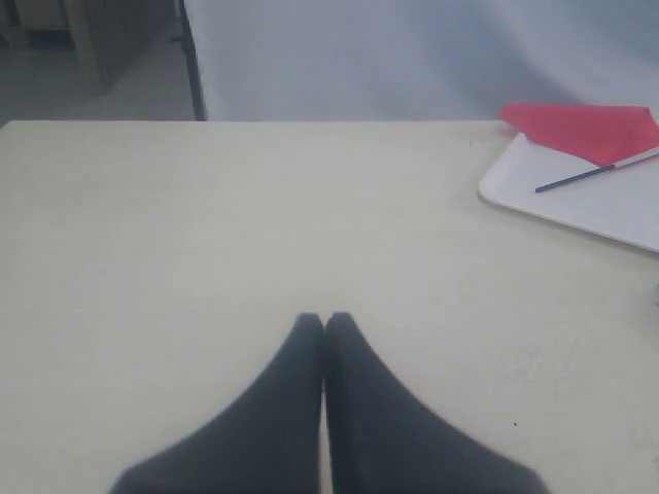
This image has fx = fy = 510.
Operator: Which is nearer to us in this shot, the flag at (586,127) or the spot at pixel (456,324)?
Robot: the spot at pixel (456,324)
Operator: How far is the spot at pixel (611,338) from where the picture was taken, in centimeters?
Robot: about 35.6 cm
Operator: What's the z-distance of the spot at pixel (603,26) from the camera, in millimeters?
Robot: about 682 mm
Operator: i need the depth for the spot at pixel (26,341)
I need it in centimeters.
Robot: about 35.1 cm
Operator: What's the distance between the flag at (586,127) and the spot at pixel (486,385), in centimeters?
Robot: about 39.2 cm
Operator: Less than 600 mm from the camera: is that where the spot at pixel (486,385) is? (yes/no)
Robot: yes
